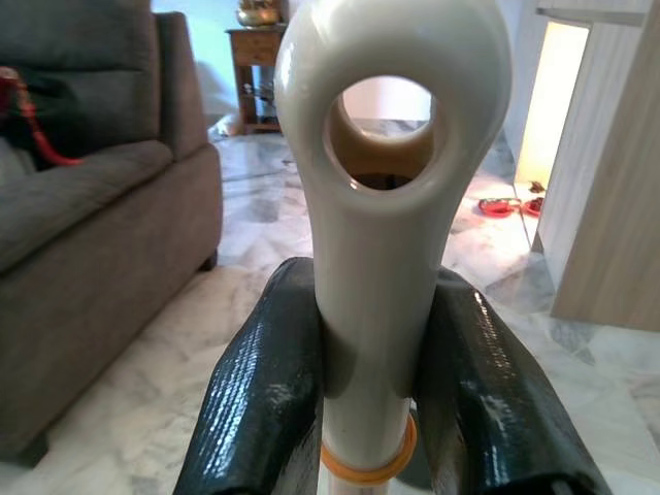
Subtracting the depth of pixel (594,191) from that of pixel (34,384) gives -189 mm.
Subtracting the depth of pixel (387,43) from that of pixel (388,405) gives 21 mm.
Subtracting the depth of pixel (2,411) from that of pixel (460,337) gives -724 mm.
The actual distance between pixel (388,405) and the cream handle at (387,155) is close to 50 mm.
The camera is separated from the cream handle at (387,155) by 67 mm.
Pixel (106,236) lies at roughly 916 mm from the camera.
